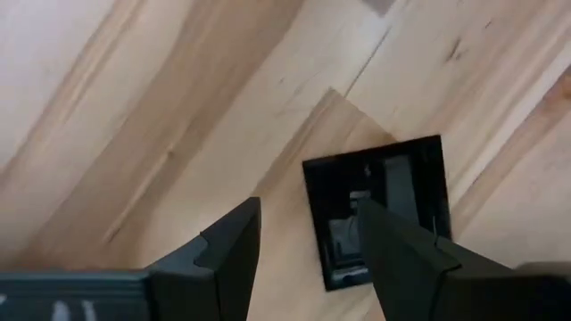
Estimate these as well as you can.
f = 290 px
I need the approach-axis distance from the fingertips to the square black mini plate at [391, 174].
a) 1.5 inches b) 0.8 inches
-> a
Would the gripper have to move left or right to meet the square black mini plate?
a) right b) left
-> a
